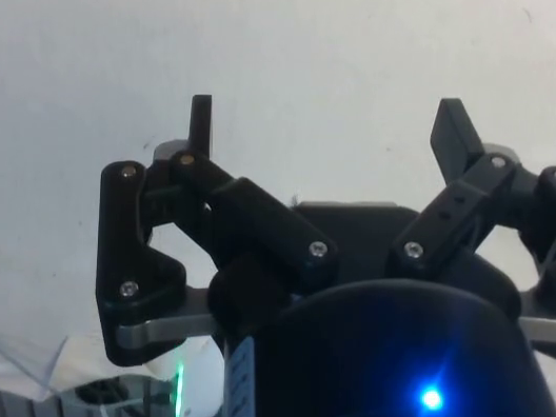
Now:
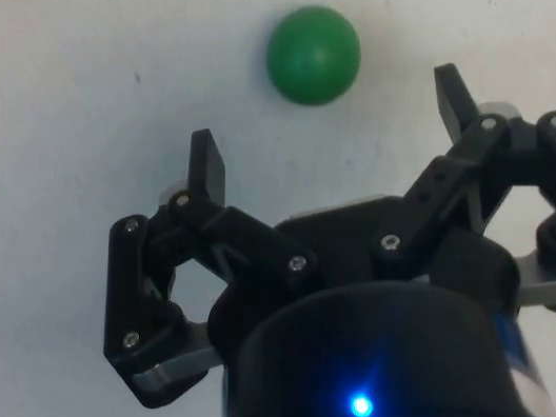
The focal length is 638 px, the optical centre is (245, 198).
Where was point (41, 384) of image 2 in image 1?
[41, 114]
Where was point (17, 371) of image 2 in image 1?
[27, 94]
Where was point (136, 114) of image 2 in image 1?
out of view
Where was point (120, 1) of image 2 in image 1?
out of view
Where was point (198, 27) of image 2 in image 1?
out of view
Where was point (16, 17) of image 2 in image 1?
out of view
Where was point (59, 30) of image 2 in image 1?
out of view
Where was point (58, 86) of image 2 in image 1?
out of view
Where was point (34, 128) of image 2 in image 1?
out of view
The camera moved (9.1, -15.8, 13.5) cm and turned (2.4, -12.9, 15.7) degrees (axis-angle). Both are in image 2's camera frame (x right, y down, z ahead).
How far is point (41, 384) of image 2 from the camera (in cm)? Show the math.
Same point in image 1: (41, 114)
Lens distortion: small
With the camera's turn undone = (41, 114) rotated by (-2.4, 12.9, -15.7) degrees = (179, 180)
Disparity in y = 180 - 384 = -204 px
Pixels from centre = 180 - 198 = -18 px
Depth = (focal length * move down - pixels from centre * move ahead) / disparity = (638 * (-15.8) - (-18) * 13.5) / (-204) = (-10080.4 - (-243)) / (-204) = -9837.4 / (-204) = 48.2 cm
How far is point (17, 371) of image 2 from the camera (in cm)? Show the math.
Same point in image 1: (27, 94)
Lens distortion: small
With the camera's turn undone = (27, 94) rotated by (-2.4, 12.9, -15.7) degrees = (162, 166)
Disparity in y = 166 - 371 = -205 px
Pixels from centre = 166 - 198 = -32 px
Depth = (focal length * move down - pixels from centre * move ahead) / disparity = (638 * (-15.8) - (-32) * 13.5) / (-205) = (-10080.4 - (-432)) / (-205) = -9648.4 / (-205) = 47.1 cm
